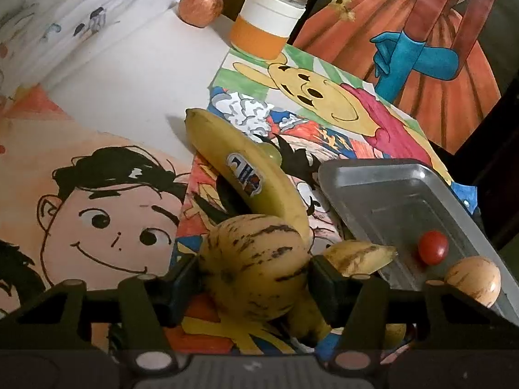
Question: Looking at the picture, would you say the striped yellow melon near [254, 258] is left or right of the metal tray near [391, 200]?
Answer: left

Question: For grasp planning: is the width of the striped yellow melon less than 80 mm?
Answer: yes

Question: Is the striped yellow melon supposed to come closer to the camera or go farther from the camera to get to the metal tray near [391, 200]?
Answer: farther

